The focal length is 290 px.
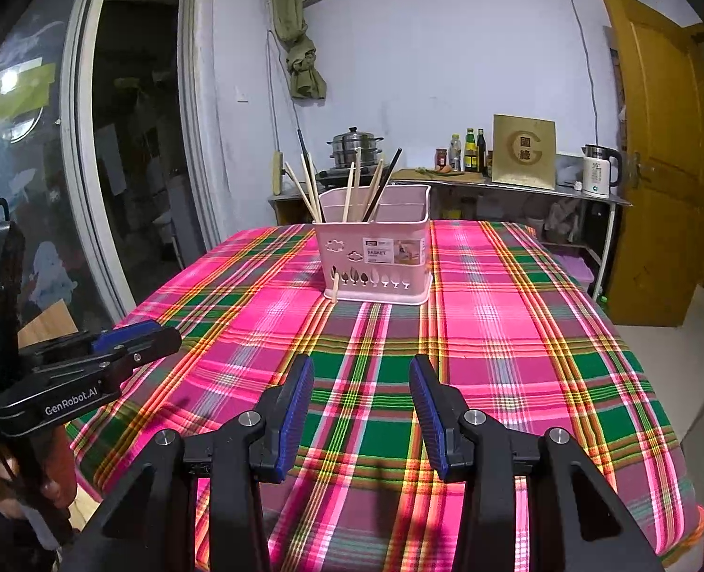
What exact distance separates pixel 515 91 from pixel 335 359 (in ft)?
5.649

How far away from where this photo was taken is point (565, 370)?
22.3 cm

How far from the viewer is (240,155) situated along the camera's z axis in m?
1.235

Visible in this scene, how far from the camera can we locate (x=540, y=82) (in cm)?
106.4

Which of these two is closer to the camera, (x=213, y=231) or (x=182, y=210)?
(x=213, y=231)

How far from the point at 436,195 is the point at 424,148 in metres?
0.306

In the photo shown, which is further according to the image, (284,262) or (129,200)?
(129,200)

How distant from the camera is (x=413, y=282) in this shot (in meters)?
0.364

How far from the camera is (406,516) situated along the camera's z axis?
0.143 meters

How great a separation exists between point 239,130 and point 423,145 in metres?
1.022

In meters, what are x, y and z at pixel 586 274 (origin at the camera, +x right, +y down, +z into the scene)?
(1.163, -0.062, 1.103)

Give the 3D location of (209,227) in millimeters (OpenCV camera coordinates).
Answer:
(-715, -294, 1320)

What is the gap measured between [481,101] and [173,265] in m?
2.882

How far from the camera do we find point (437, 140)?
1.478 meters

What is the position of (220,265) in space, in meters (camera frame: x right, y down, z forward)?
(-0.287, -0.045, 0.587)

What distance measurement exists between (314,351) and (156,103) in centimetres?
333.5

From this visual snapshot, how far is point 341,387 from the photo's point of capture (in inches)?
10.19

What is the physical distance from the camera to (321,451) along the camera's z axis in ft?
0.652

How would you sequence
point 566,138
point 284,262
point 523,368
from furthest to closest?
point 566,138, point 284,262, point 523,368

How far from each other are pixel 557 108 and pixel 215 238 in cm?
199.1

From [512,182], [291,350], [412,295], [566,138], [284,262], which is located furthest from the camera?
[566,138]

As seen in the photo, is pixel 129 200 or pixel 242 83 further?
pixel 129 200

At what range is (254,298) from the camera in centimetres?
43.0
